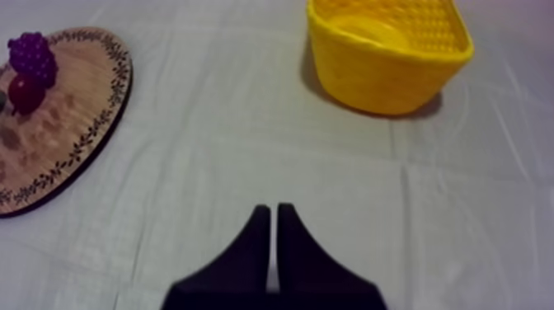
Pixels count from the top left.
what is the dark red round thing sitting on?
a round wooden board

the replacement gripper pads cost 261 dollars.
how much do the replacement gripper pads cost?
261 dollars

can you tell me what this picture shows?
a gripper is pointed at a table with a pale cloth, with a yellow basket at the top and a round wooden board holding some small fruit-like items on the left.

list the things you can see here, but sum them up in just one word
objects

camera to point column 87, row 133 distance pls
294 millimeters

